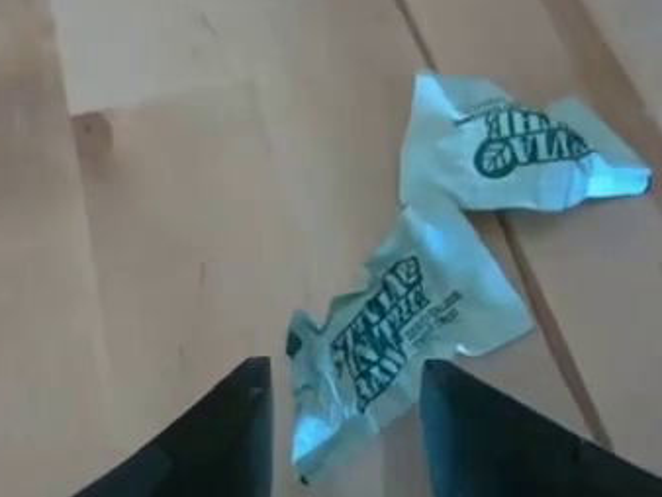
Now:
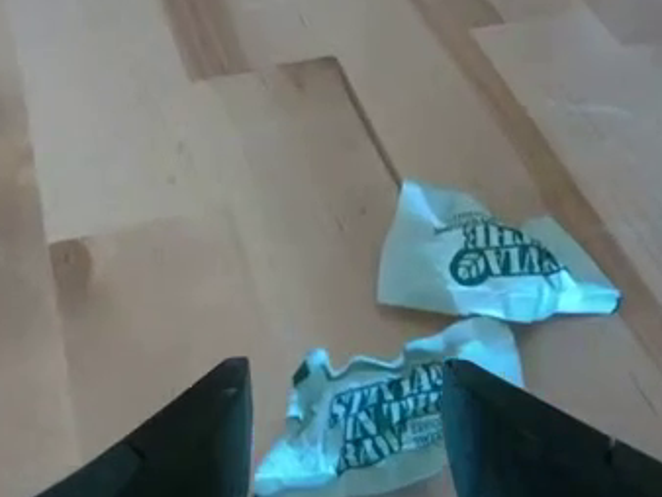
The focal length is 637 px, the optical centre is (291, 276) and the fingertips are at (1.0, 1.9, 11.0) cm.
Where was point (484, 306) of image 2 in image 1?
[512, 198]
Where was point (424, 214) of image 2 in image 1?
[441, 106]
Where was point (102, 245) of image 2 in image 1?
[124, 118]
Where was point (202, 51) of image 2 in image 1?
out of view
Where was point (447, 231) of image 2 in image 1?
[468, 122]
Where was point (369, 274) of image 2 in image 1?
[392, 163]
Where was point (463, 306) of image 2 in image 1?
[489, 200]
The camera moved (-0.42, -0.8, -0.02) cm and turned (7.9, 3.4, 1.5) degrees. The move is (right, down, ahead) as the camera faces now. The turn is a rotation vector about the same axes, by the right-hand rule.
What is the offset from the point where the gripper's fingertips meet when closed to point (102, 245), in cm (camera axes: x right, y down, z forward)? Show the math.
In image 1: (124, 118)
Lens distortion: small
Corrected for the turn = (124, 118) rotated by (-7.9, -3.4, -1.5) degrees = (84, 212)
Disparity in y = 212 - 245 = -33 px
Pixels from centre = 212 - 276 = -64 px
Depth = (focal length × move down - pixels from centre × move ahead) / disparity = (637 × (-0.8) - (-64) × (-0.02)) / (-33) = (-509.6 - 1.28) / (-33) = -510.88 / (-33) = 15.5 cm
Right of the camera = (x - centre x) × depth / focal length = (102 - 291) × 15.5 / 637 = -4.6 cm
Down from the camera = (y - centre y) × depth / focal length = (245 - 276) × 15.5 / 637 = -0.8 cm
From the fingertips = (right, down, depth) - fingertips = (-4.6, -0.8, 15.5) - (1.0, 1.9, 11.0) = (-5.6, -2.7, 4.5) cm
Between the fingers? no
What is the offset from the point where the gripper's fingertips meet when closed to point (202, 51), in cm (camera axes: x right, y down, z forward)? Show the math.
In image 1: out of view, so can't triangulate
Estimated depth ≈ 18.4 cm
Right of the camera = (x - centre x) × depth / focal length = (202 - 291) × 18.4 / 637 = -2.6 cm
Down from the camera = (y - centre y) × depth / focal length = (51 - 276) × 18.4 / 637 = -6.5 cm
From the fingertips = (right, down, depth) - fingertips = (-2.6, -6.5, 18.4) - (1.0, 1.9, 11.0) = (-3.6, -8.4, 7.4) cm
Between the fingers? no
